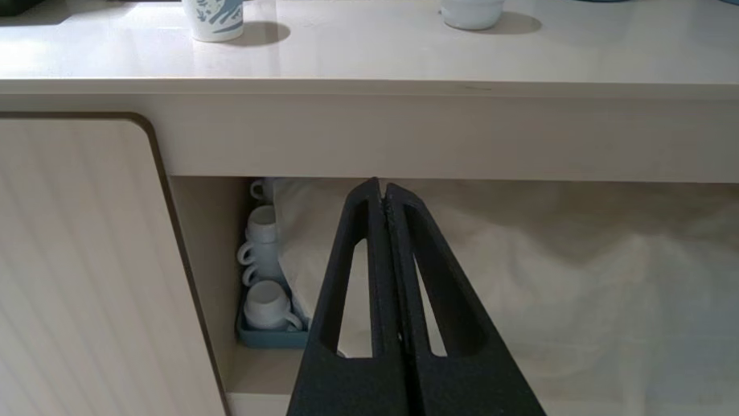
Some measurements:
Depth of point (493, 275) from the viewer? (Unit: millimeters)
About 738 mm
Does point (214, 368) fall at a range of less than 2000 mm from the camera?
Yes
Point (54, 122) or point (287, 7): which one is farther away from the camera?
Point (287, 7)
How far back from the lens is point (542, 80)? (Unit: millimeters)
About 456 mm
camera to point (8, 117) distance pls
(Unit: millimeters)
About 461 mm
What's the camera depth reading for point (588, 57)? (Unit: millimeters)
About 497 mm
